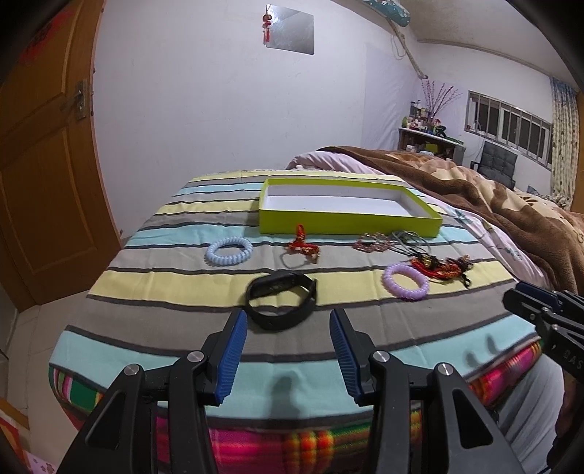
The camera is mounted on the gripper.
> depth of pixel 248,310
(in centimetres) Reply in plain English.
In camera coordinates, pixel 248,310 has a depth of 18 centimetres.
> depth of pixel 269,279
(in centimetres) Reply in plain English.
In camera coordinates, pixel 269,279 has a depth of 20 centimetres.
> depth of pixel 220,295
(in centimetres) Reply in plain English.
In camera coordinates, pixel 220,295 has a depth of 20 centimetres.
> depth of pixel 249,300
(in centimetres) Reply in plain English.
In camera coordinates, pixel 249,300 has a depth of 20 centimetres.
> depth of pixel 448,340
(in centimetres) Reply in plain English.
In camera coordinates, pixel 448,340 has a depth of 15 centimetres.
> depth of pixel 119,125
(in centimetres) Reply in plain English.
In camera coordinates, pixel 119,125 has a depth of 80 centimetres.
